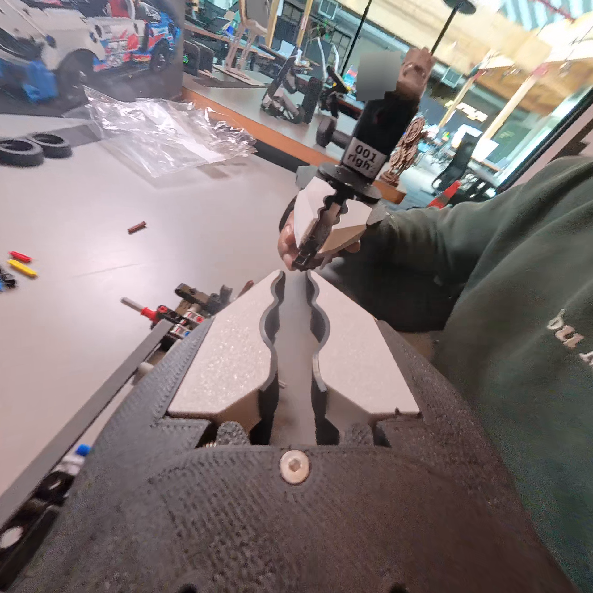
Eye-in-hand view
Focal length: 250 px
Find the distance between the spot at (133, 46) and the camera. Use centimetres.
roughly 42.0cm
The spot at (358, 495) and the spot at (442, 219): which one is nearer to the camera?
the spot at (358, 495)
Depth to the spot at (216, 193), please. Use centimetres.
roughly 41.4cm
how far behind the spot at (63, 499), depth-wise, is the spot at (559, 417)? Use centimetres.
roughly 8.0cm
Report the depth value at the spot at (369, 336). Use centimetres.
roughly 8.8cm
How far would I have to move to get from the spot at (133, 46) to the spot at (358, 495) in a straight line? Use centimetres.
roughly 65.8cm
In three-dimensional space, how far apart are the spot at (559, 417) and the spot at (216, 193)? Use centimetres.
roughly 47.5cm
